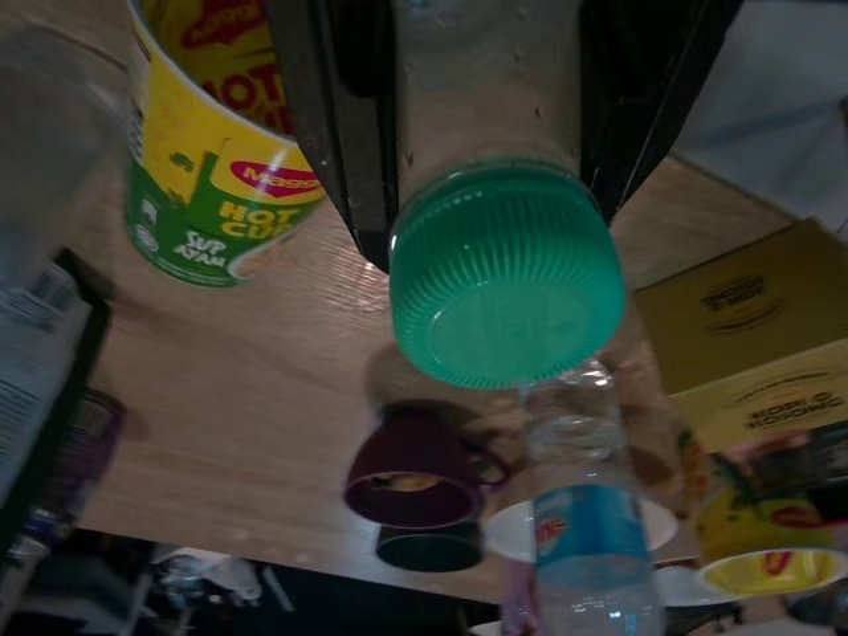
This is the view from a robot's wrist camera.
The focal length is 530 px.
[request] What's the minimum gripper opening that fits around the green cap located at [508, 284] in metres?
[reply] 0.029
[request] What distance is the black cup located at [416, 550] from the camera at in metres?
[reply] 0.478
